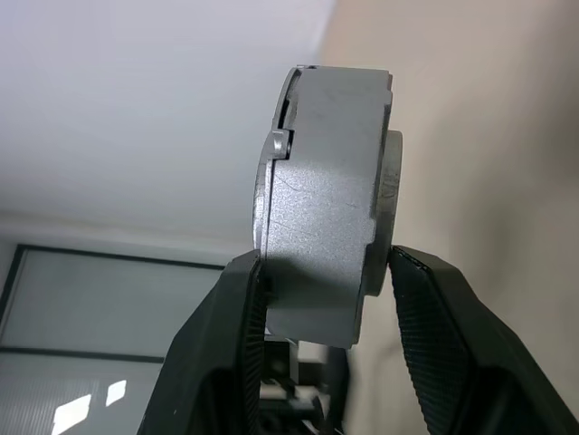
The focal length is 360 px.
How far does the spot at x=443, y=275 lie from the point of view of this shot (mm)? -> 74 millimetres.
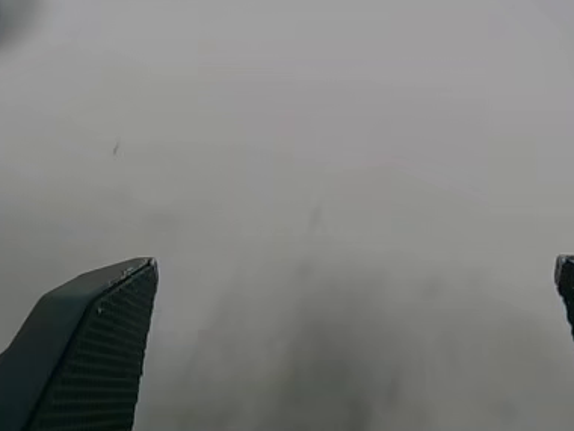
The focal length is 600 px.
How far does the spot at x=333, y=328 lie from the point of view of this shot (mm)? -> 143 millimetres.
